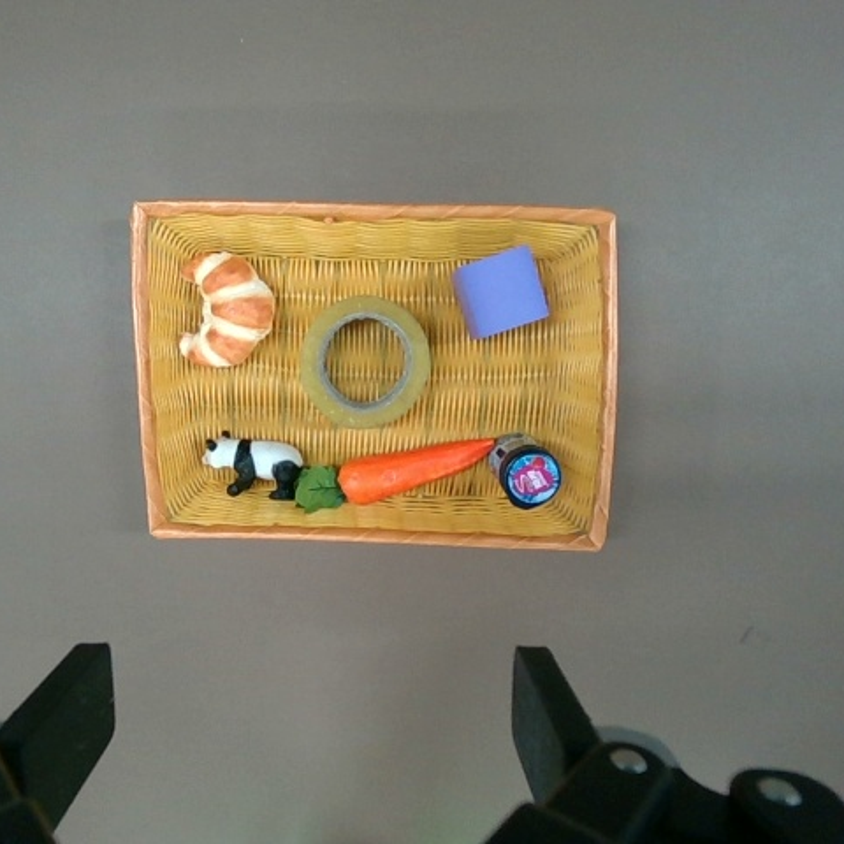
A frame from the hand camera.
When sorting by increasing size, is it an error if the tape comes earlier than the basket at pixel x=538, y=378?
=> No.
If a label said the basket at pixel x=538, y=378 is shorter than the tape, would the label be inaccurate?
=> Yes.
